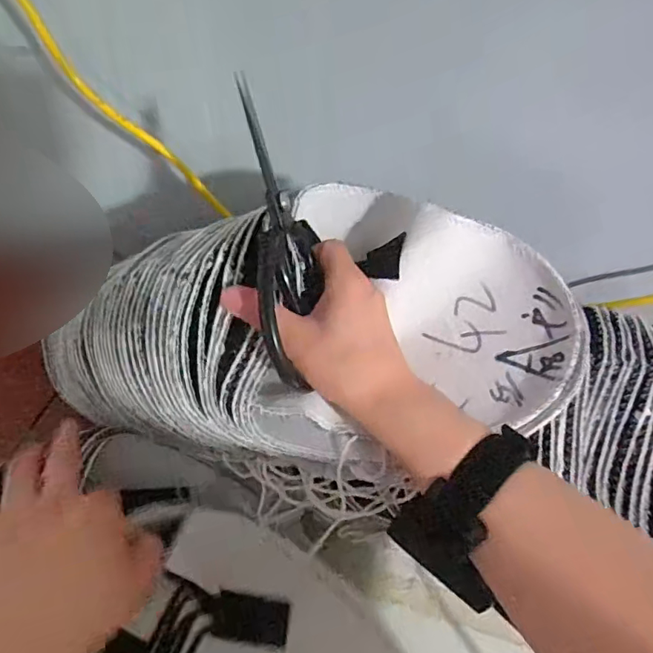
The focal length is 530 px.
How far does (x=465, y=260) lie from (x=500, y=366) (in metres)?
0.075

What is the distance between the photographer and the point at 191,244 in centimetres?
38.0

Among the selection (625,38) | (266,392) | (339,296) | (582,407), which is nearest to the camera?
(339,296)

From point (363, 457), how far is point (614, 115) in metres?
0.541

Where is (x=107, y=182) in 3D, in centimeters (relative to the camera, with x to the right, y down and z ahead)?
(-24.9, -16.4, 60.2)

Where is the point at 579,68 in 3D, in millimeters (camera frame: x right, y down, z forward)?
(309, -315, 644)

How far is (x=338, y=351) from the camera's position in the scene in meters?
0.310

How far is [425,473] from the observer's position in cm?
27.9

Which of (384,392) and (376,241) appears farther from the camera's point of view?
(376,241)

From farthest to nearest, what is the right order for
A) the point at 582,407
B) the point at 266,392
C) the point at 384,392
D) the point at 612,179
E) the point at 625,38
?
the point at 612,179 > the point at 625,38 > the point at 582,407 > the point at 266,392 > the point at 384,392

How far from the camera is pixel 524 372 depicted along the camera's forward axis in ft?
1.125

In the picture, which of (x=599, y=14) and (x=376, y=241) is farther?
(x=599, y=14)

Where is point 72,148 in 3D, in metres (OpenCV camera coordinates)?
(-0.279, -0.195, 0.580)

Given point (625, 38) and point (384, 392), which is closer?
point (384, 392)

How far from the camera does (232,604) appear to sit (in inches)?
15.67

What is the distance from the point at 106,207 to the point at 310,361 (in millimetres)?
423

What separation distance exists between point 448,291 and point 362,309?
81 millimetres

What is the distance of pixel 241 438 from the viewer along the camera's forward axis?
0.337 m

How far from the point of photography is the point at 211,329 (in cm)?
34.1

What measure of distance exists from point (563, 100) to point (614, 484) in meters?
0.493

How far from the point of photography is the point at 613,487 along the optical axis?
41.0cm

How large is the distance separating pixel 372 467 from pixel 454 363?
0.093 metres

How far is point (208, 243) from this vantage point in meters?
0.369
